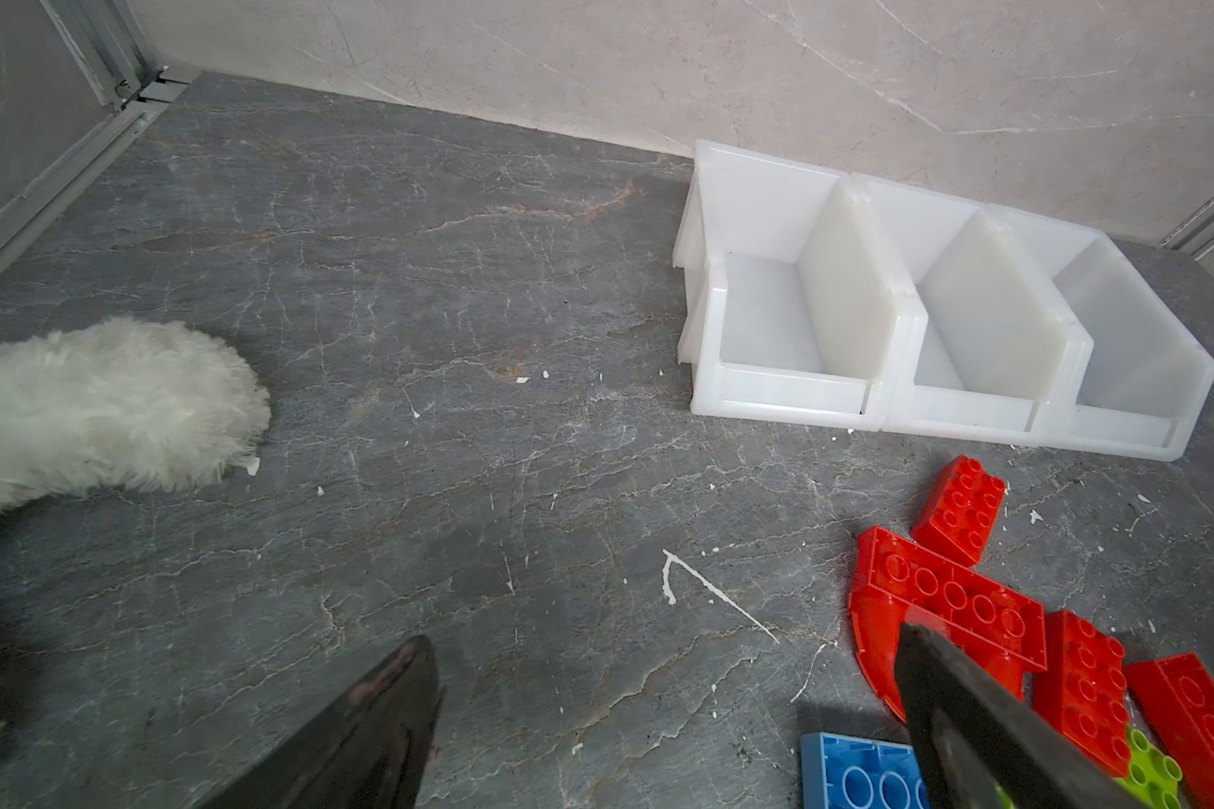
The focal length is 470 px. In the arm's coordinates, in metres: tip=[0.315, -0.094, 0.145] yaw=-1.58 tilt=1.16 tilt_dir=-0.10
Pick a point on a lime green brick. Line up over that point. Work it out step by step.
Lime green brick: at (1154, 770)
Spot straight below the gripper: (604, 746)
Gap right in the picture ≈ 0.269 m
Gap up in the picture ≈ -0.008 m
Picture right, in the arm's axes = (cos(yaw), sin(yaw)) = (cos(-1.58), sin(-1.58)) = (-0.009, -1.000)
Picture up, in the arm's axes = (-sin(yaw), cos(yaw)) = (1.000, -0.009)
Move = gap right × picture right + gap up × picture up = 0.269 × (-0.009, -1.000) + (-0.008) × (1.000, -0.009) = (-0.010, -0.269) m
New position = tip + move = (0.315, -0.094) + (-0.010, -0.269) = (0.305, -0.363) m
Distance to move = √((-0.010)² + (-0.269)²) = 0.269 m
Lined up to begin with (within 0.02 m)? 0.269 ≥ 0.02, so no
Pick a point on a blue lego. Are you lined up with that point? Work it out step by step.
Blue lego: at (864, 791)
Spot straight below the gripper: (604, 746)
Gap right in the picture ≈ 0.102 m
Gap up in the picture ≈ -0.014 m
Picture right, in the arm's axes = (cos(yaw), sin(yaw)) = (cos(-1.58), sin(-1.58)) = (-0.009, -1.000)
Picture up, in the arm's axes = (-sin(yaw), cos(yaw)) = (1.000, -0.009)
Move = gap right × picture right + gap up × picture up = 0.102 × (-0.009, -1.000) + (-0.014) × (1.000, -0.009) = (-0.015, -0.102) m
New position = tip + move = (0.315, -0.094) + (-0.015, -0.102) = (0.300, -0.196) m
Distance to move = √((-0.015)² + (-0.102)²) = 0.103 m
Lined up (within 0.02 m)? 0.103 ≥ 0.02, so no
